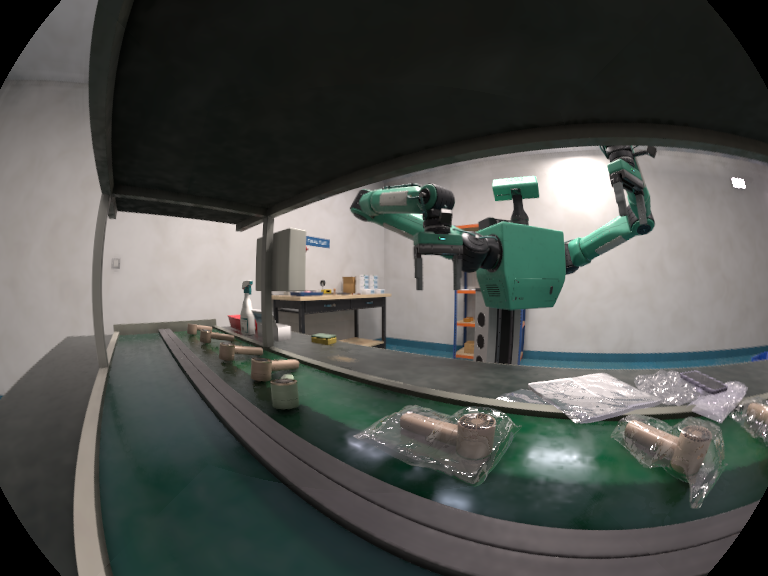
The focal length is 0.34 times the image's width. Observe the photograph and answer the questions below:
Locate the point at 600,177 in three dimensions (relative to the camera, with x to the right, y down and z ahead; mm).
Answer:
(2928, -1495, 2439)

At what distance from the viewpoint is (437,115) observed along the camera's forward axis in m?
0.375

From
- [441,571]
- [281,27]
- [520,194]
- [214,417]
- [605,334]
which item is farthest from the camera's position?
[605,334]

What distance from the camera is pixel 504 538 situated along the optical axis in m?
0.135

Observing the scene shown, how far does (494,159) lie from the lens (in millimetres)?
3340

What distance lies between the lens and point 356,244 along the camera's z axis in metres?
3.935

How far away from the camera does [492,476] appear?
0.795ft

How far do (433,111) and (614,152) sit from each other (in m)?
0.457

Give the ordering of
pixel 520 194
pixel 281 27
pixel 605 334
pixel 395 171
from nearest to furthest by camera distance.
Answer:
1. pixel 281 27
2. pixel 395 171
3. pixel 520 194
4. pixel 605 334

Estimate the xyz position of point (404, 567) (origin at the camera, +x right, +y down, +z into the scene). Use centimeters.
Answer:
(1.7, 23.2, 12.6)

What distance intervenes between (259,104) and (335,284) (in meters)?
3.308

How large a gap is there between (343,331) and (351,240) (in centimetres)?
135.1

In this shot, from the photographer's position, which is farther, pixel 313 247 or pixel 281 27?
pixel 313 247

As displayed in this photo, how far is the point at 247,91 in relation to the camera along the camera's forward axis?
0.276 metres

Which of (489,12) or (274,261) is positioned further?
(274,261)

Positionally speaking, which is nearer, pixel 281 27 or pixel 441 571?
pixel 441 571

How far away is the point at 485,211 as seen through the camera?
11.413ft

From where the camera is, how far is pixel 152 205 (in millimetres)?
638

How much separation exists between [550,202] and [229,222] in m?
3.627

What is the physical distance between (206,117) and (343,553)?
61.8 centimetres

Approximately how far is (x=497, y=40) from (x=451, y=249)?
1.465ft

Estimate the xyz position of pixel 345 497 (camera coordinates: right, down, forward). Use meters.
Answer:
(-0.040, 0.219, 0.209)

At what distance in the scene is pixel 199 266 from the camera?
6.737 ft
